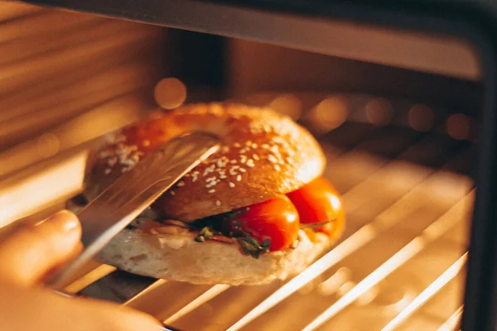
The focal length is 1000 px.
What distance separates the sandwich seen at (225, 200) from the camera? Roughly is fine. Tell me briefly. The depth of the sandwich seen at (225, 200) is 43 cm.
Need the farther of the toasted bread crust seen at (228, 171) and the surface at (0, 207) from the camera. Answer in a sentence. In this photo, of the toasted bread crust seen at (228, 171) and the surface at (0, 207), the more distant one is the surface at (0, 207).
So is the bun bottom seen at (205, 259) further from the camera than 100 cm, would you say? no
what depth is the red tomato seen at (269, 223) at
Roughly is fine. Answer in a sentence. The camera is separated from the red tomato seen at (269, 223) by 42 cm.
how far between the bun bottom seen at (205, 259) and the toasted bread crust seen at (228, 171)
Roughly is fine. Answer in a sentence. The bun bottom seen at (205, 259) and the toasted bread crust seen at (228, 171) sit about 4 cm from each other.
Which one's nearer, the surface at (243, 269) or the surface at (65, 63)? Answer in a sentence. Of the surface at (243, 269) and the surface at (65, 63), the camera is closer to the surface at (243, 269).
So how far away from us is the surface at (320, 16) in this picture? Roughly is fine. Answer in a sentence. The surface at (320, 16) lies at roughly 31 cm from the camera.
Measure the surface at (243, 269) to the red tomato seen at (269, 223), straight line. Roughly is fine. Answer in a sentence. The 3D distance between the surface at (243, 269) and the red tomato seen at (269, 223) comes to 2 cm.
